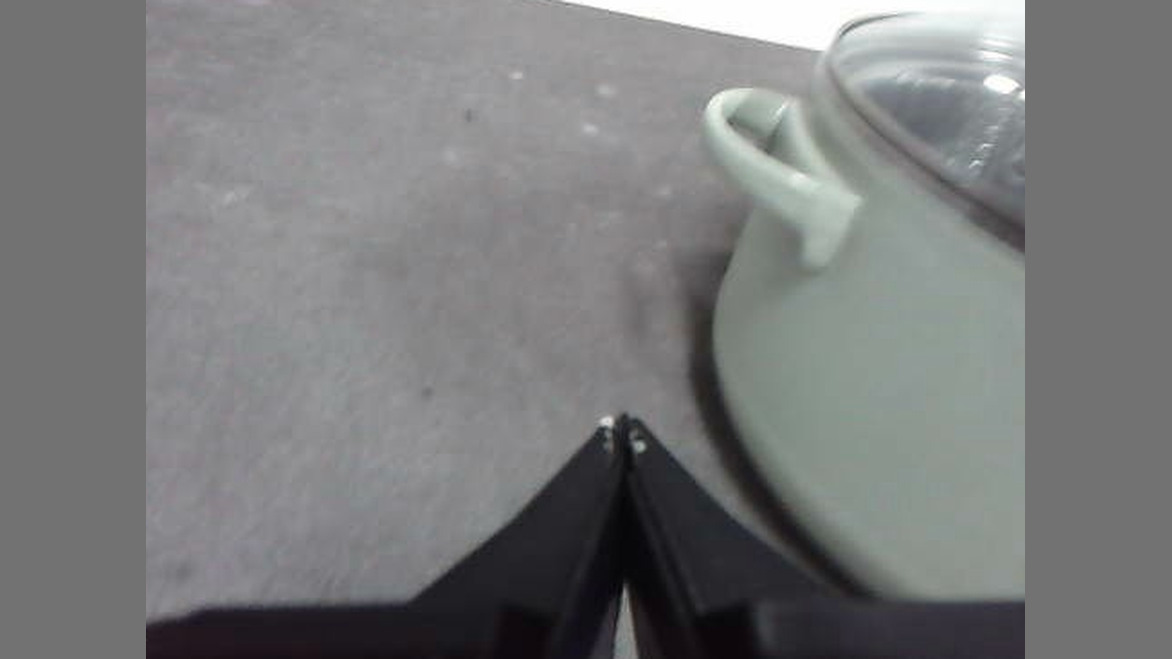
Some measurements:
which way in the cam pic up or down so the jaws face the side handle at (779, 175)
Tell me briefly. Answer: Camera frame says up.
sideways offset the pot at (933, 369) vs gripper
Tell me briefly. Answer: 8.3 cm to the right.
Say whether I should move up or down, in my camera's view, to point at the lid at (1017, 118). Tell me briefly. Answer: Camera frame says up.
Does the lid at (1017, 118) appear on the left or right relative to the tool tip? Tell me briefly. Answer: For the lid at (1017, 118), it's right.
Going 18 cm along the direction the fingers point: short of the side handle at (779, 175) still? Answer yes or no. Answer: no
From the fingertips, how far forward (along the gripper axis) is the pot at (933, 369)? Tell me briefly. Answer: Close to 8.2 cm.
